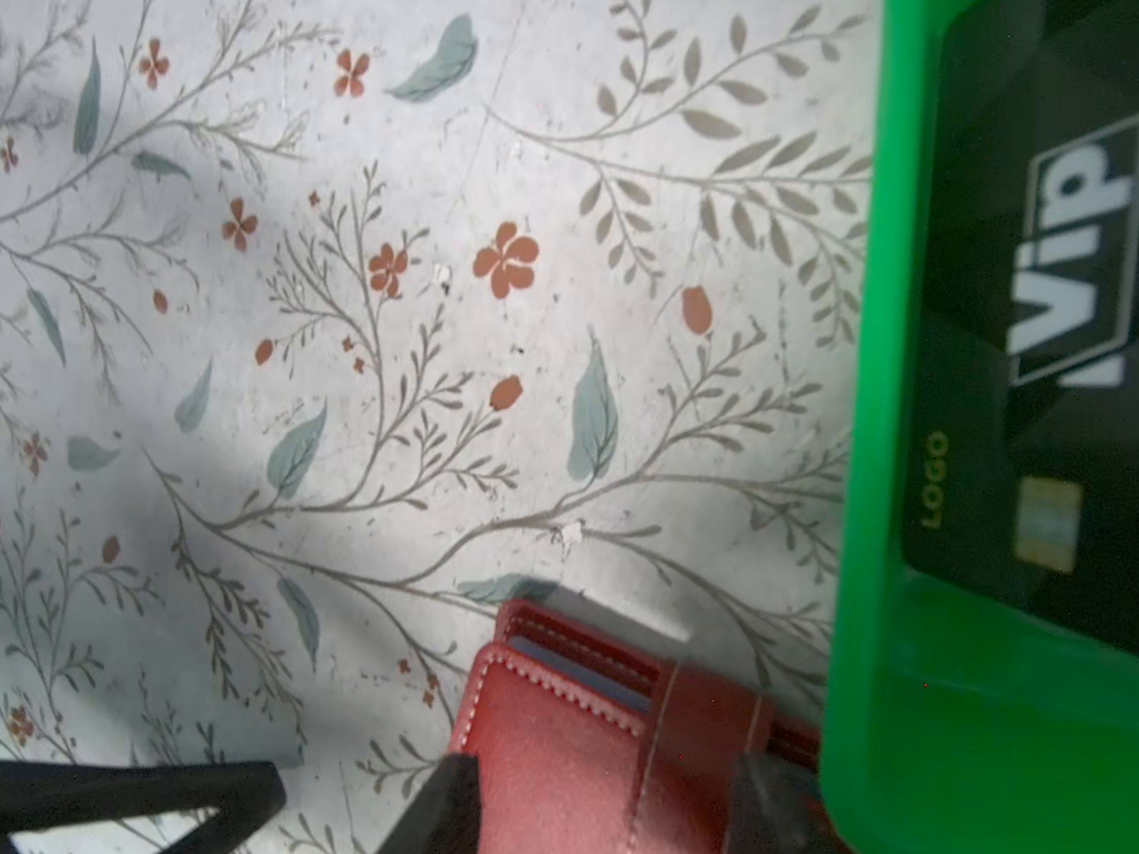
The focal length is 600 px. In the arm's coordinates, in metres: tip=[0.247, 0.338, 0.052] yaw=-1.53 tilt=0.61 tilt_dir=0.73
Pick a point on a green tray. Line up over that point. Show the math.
Green tray: pixel (1078, 805)
Where the gripper would land: (646, 730)
Gap right in the picture ≈ 0.065 m
Gap up in the picture ≈ 0.004 m
Picture right, in the arm's axes = (cos(yaw), sin(yaw)) = (cos(-1.53), sin(-1.53)) = (0.041, -0.999)
Picture up, in the arm's axes = (-sin(yaw), cos(yaw)) = (0.999, 0.041)
Move = gap right × picture right + gap up × picture up = 0.065 × (0.041, -0.999) + 0.004 × (0.999, 0.041) = (0.007, -0.065) m
New position = tip + move = (0.247, 0.338) + (0.007, -0.065) = (0.254, 0.273) m
Length of the move = √(0.007² + (-0.065)²) = 0.065 m
Lined up to begin with (within 0.02 m)? 0.065 ≥ 0.02, so no
